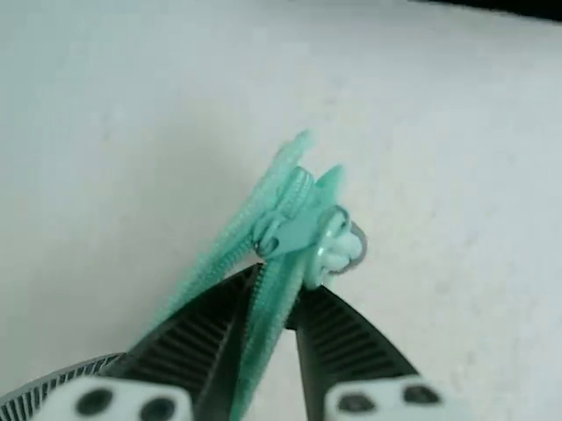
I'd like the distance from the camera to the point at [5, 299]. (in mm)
about 368 mm

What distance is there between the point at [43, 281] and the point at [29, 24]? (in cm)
about 31.0 cm

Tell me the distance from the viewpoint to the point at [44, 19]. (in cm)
about 46.3 cm

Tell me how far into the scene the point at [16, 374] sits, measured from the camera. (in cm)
about 34.6 cm

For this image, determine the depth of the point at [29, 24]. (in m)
about 0.464 m

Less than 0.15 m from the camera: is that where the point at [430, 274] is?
no

